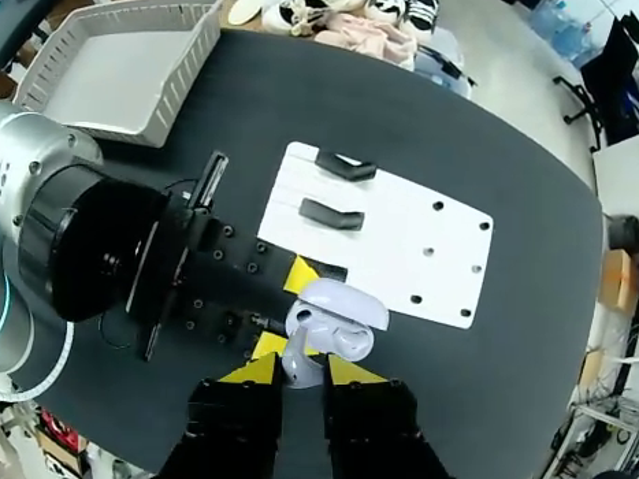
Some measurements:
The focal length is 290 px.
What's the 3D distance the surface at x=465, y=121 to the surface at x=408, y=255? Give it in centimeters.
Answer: 24.0 centimeters or so.
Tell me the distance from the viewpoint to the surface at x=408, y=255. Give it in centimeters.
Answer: That's 33.9 centimeters.
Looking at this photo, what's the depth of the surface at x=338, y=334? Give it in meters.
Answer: Around 0.147 meters.
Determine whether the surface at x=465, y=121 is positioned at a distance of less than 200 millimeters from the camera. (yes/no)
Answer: no
